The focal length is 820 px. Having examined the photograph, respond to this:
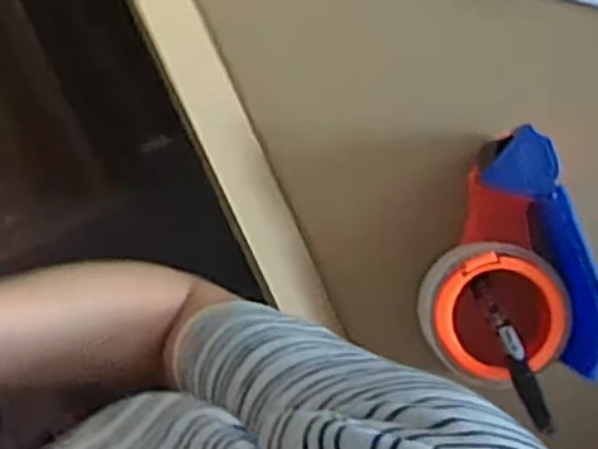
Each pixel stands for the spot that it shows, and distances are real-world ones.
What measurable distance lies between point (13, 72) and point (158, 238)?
266 mm

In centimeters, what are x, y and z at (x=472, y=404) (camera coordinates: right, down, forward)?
(6.6, 6.8, 31.4)

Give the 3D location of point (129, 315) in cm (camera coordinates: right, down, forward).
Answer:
(-9.6, 5.1, 46.6)

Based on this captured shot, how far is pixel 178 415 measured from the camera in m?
0.358

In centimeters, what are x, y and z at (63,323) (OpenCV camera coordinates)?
(-12.8, 5.4, 44.6)

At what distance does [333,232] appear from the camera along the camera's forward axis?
551 mm

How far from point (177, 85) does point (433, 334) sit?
219 millimetres

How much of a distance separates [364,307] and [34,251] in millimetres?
516

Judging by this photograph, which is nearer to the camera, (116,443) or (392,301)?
(116,443)

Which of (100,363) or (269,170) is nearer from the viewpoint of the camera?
(100,363)

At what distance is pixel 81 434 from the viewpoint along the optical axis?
384 millimetres

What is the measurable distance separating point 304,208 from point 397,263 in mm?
72

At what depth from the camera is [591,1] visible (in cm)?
53.1

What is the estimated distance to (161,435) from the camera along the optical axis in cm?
35.1

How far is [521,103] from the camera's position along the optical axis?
0.554 meters

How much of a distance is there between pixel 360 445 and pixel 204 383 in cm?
14.0

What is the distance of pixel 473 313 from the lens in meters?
0.515

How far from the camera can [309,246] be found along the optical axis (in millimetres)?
556

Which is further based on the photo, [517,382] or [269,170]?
[269,170]

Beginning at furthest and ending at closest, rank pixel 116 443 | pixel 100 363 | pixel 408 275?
pixel 408 275 > pixel 100 363 > pixel 116 443

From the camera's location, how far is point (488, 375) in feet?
1.569

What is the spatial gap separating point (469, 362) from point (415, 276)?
79mm

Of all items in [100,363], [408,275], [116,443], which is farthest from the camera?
[408,275]
